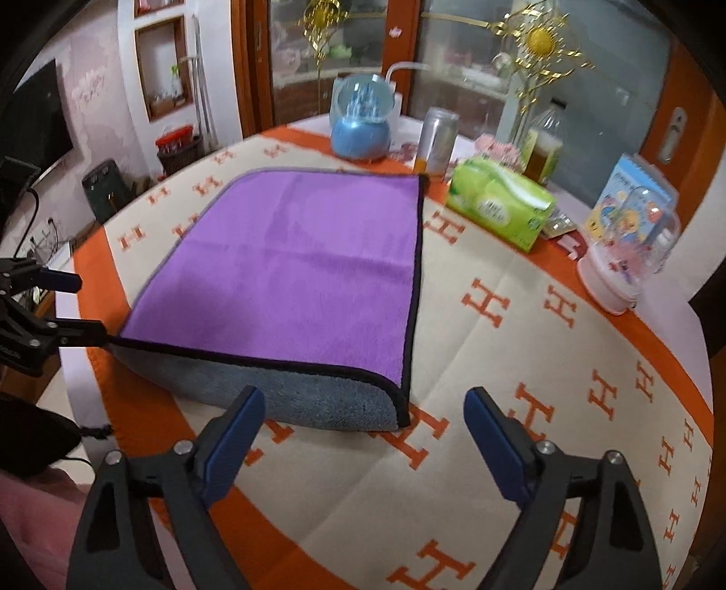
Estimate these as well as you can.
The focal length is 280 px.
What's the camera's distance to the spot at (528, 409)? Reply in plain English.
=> Along the camera's viewing axis, the spot at (528, 409) is 199 millimetres out.
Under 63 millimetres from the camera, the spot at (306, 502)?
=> no
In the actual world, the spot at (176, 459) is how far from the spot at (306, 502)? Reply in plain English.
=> The real-world distance between the spot at (176, 459) and the spot at (306, 502) is approximately 129 millimetres.
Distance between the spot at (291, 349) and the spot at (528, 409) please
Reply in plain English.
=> The distance separating the spot at (291, 349) and the spot at (528, 409) is roughly 208 millimetres.
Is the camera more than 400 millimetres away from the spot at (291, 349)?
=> no
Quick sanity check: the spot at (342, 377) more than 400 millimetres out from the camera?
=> no
